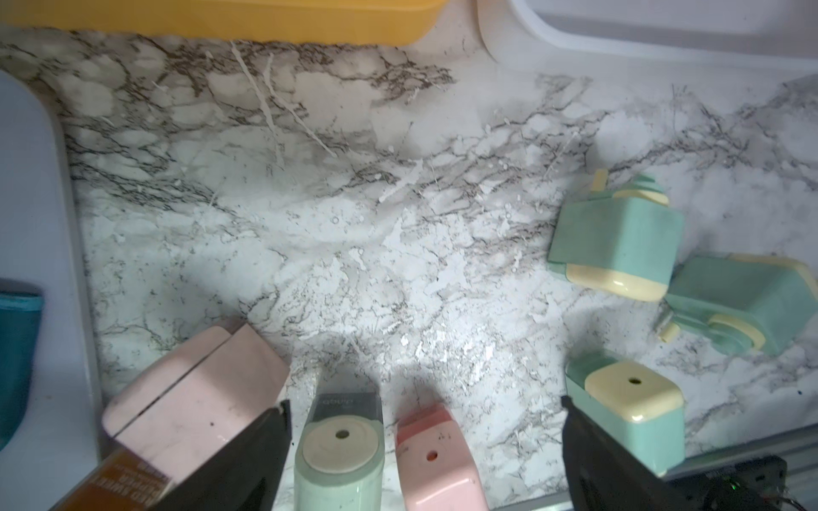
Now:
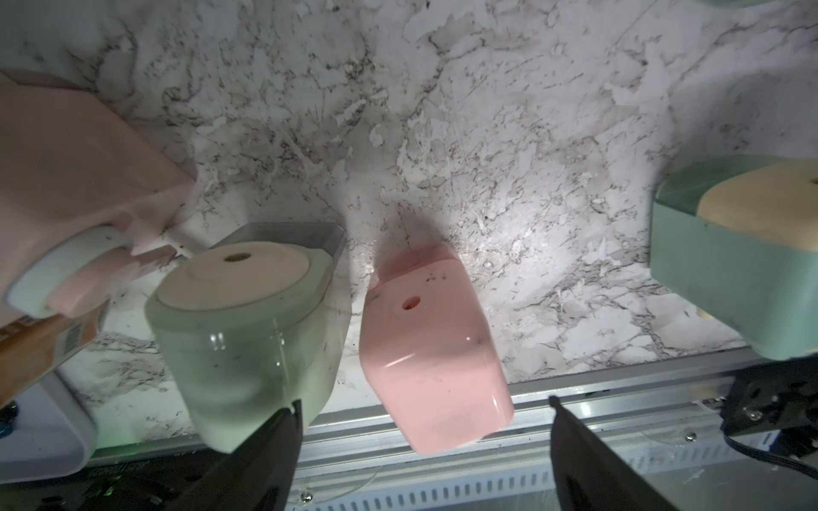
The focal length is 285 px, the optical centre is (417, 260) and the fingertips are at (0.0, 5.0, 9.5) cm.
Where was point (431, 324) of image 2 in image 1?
[446, 473]
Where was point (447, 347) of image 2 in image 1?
[456, 488]
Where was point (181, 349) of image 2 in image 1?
[324, 497]
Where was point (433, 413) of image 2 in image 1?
out of view
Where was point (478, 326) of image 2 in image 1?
[472, 473]
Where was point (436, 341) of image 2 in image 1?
[450, 484]
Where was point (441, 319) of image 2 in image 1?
[451, 469]
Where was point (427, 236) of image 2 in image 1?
[431, 398]
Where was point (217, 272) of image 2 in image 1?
[336, 446]
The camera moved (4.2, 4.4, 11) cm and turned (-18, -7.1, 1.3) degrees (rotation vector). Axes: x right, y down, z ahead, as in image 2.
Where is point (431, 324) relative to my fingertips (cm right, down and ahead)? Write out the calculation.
Match in image 1: (446, 473)
Lens distortion: small
With the camera's turn undone = (446, 473) rotated by (18, 7.1, -1.3) degrees = (478, 358)
Shift in x = 478 - 431 = 47 px
Pixels from centre = 478 - 417 = 61 px
Depth = (focal length · move right - pixels from centre · move ahead) / shift = (285 · 4.2 - 61 · 11) / 47 = (1197 - 671) / 47 = 526 / 47 = 11.2 cm
Right of the camera = (x - centre x) · depth / focal length = (431 - 417) · 11.2 / 285 = 0.6 cm
Down from the camera = (y - centre y) · depth / focal length = (324 - 260) · 11.2 / 285 = 2.5 cm
From the fingertips = (right, down, depth) - fingertips = (0.6, 2.5, 11.2) - (0.0, 5.0, 9.5) = (0.6, -2.5, 1.7) cm
Would closing now pinch that exact spot? no
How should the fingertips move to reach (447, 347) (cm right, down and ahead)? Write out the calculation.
Match in image 1: (456, 488)
Lens distortion: small
With the camera's turn undone = (456, 488) rotated by (18, 7.1, -1.3) degrees = (487, 370)
Shift in x = 487 - 447 = 40 px
Pixels from centre = 487 - 417 = 70 px
Depth = (focal length · move right - pixels from centre · move ahead) / shift = (285 · 4.2 - 70 · 11) / 40 = (1197 - 770) / 40 = 427 / 40 = 10.7 cm
Right of the camera ≈ 1.1 cm
Down from the camera ≈ 3.1 cm
From the fingertips = (right, down, depth) - fingertips = (1.1, 3.1, 10.7) - (0.0, 5.0, 9.5) = (1.1, -1.9, 1.2) cm
Would closing now pinch that exact spot? no
